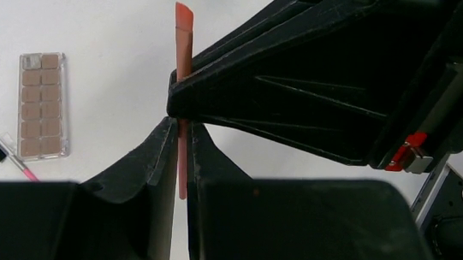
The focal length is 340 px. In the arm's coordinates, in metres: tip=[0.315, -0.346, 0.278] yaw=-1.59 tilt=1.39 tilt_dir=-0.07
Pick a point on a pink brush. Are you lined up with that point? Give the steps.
Pink brush: pixel (11, 160)
Spot straight below the gripper: (183, 125)
Offset right in the picture: about -0.135 m
Offset up in the picture: about 0.045 m (measured parallel to the ground, though from here the point appears below the landing spot)
Picture right, in the arm's axes = (cos(yaw), sin(yaw)) = (cos(-1.59), sin(-1.59)) = (-0.019, -1.000)
Picture up, in the arm's axes = (-sin(yaw), cos(yaw)) = (1.000, -0.019)
Move = offset right * picture right + offset up * picture up = -0.135 * (-0.019, -1.000) + 0.045 * (1.000, -0.019) = (0.048, 0.134) m
New position = tip + move = (0.315, -0.346) + (0.048, 0.134) = (0.363, -0.212) m
Distance to move = sqrt(0.048^2 + 0.134^2) = 0.142 m
Lined up (within 0.02 m)? 0.142 >= 0.02, so no
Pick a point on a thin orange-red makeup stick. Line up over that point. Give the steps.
Thin orange-red makeup stick: pixel (182, 48)
Spot straight below the gripper: (183, 125)
Offset right in the picture: about -0.009 m
Offset up in the picture: about 0.016 m
Picture right, in the arm's axes = (cos(yaw), sin(yaw)) = (cos(-1.59), sin(-1.59)) = (-0.019, -1.000)
Picture up, in the arm's axes = (-sin(yaw), cos(yaw)) = (1.000, -0.019)
Move = offset right * picture right + offset up * picture up = -0.009 * (-0.019, -1.000) + 0.016 * (1.000, -0.019) = (0.016, 0.009) m
New position = tip + move = (0.315, -0.346) + (0.016, 0.009) = (0.331, -0.337) m
Distance to move = sqrt(0.016^2 + 0.009^2) = 0.018 m
Lined up to begin with (within 0.02 m)? 0.018 < 0.02, so yes
